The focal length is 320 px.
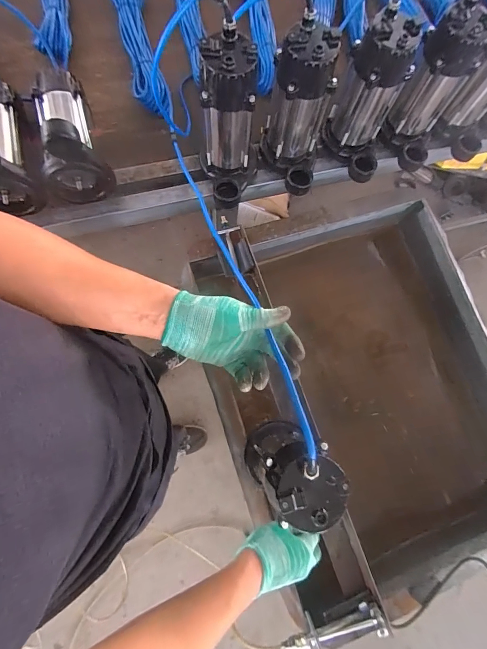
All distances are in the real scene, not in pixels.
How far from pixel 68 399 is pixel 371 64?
0.672 meters

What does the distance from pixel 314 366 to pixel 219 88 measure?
0.627 meters

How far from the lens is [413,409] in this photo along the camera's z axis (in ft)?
2.620

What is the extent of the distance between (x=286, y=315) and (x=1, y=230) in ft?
0.977

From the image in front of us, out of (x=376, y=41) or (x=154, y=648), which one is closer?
(x=154, y=648)

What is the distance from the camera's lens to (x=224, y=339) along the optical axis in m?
0.371

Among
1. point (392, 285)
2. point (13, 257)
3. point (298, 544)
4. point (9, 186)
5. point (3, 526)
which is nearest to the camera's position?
point (3, 526)

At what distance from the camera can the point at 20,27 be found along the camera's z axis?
718 mm

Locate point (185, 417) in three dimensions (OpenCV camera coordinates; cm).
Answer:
(-23.6, 38.8, 134.3)

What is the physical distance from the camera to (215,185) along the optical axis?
0.677 metres

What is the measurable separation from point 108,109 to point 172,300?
2.032ft

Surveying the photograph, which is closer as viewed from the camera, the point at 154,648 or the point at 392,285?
the point at 154,648

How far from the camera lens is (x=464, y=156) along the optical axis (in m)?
0.711

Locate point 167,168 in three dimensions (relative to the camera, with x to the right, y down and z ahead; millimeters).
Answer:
(-161, -331, 702)

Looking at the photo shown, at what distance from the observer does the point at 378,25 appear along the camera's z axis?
520 mm

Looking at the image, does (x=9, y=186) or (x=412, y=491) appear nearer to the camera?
(x=9, y=186)

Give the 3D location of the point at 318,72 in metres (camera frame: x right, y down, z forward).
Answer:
(0.118, -0.394, 0.510)

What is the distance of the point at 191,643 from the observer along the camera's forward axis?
0.349 m

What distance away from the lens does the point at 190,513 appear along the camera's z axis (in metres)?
1.228

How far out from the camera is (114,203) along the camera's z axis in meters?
0.672

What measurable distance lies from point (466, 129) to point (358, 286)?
41.1 cm

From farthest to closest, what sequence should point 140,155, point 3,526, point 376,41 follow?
point 140,155 > point 376,41 > point 3,526

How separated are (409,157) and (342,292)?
1.070 feet
